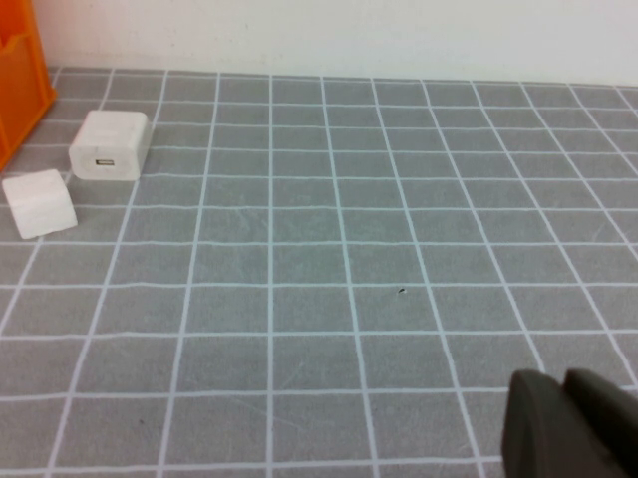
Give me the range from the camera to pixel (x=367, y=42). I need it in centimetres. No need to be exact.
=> Approximately 55 centimetres.
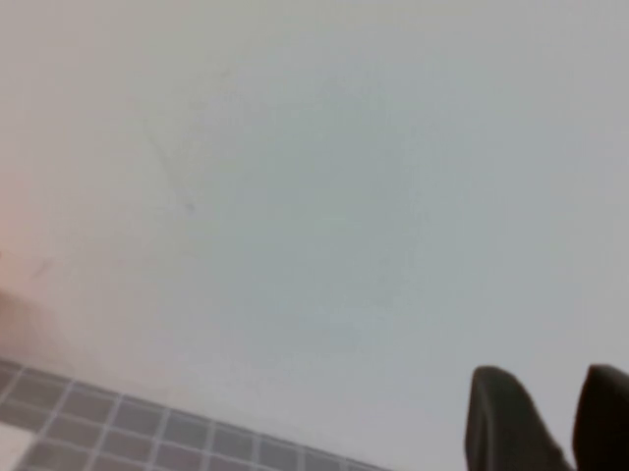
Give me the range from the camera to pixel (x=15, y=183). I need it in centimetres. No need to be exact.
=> Approximately 54 centimetres.
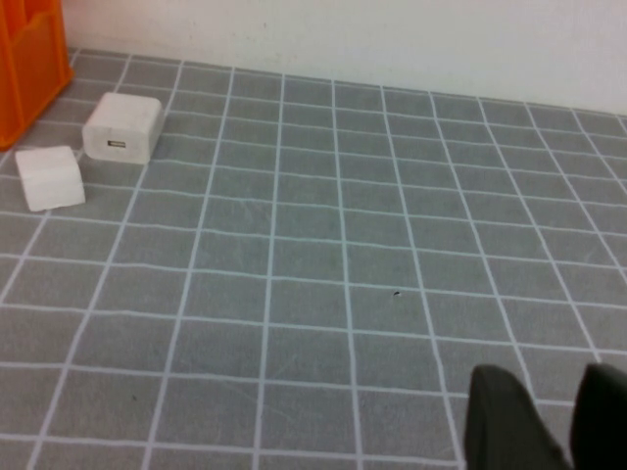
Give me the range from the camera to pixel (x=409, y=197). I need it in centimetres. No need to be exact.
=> Approximately 44 centimetres.
